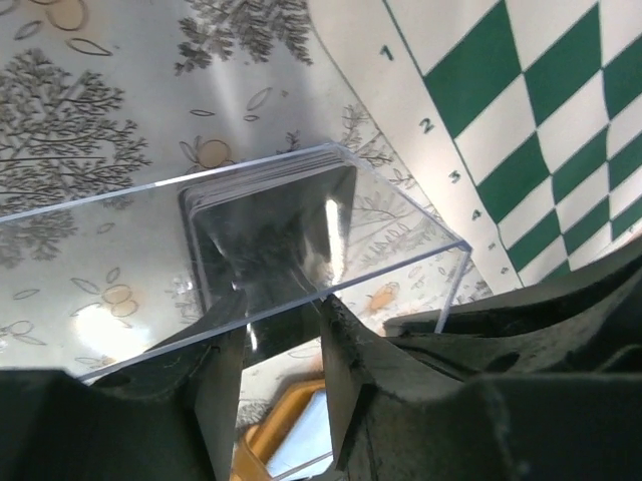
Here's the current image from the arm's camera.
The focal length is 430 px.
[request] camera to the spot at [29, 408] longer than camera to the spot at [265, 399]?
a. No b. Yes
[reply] a
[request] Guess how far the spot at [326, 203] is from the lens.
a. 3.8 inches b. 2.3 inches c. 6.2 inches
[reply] c
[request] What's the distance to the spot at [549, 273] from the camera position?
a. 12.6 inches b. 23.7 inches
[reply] a
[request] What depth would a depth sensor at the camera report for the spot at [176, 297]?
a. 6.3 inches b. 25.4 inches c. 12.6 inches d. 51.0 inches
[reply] a
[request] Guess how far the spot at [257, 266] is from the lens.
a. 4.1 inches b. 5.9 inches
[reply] b
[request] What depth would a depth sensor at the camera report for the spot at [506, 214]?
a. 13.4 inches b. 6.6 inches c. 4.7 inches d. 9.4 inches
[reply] d
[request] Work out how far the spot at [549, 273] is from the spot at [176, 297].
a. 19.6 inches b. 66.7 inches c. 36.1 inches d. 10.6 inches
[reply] d
